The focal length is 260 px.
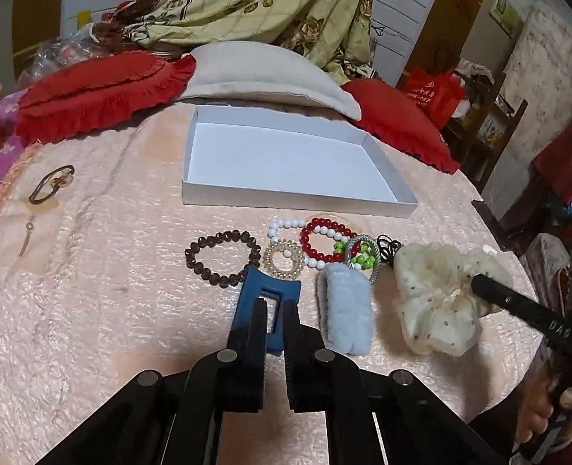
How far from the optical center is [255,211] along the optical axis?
0.292 meters

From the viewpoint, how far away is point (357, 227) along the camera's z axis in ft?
1.068

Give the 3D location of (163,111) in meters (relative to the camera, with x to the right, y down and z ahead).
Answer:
(-0.203, -0.209, 0.364)

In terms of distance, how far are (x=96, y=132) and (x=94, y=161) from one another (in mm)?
90

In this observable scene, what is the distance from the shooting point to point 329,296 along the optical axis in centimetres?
21.0

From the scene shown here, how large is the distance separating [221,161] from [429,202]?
0.387 m

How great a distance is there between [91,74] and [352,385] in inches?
21.27

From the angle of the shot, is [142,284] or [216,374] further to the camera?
[142,284]

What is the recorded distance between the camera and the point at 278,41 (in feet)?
2.665

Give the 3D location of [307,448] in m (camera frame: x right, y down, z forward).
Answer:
(0.020, 0.169, 0.147)

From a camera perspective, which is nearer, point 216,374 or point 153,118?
point 216,374

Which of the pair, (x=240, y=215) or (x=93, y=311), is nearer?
(x=93, y=311)

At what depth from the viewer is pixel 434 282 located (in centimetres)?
20.6

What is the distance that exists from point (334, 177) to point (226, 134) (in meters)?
0.186

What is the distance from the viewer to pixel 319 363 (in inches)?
2.73

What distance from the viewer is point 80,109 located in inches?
10.60

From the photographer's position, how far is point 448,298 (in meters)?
0.194

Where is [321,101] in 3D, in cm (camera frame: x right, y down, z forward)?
(7.7, -27.5, 48.4)

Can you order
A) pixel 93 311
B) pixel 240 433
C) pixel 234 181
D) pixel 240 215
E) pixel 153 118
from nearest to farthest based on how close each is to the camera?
1. pixel 240 433
2. pixel 93 311
3. pixel 240 215
4. pixel 234 181
5. pixel 153 118

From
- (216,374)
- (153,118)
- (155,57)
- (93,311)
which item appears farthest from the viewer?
(155,57)

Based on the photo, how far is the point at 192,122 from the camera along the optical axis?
34.1cm

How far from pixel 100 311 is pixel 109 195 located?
14.5 cm

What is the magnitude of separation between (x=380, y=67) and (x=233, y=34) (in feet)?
2.762
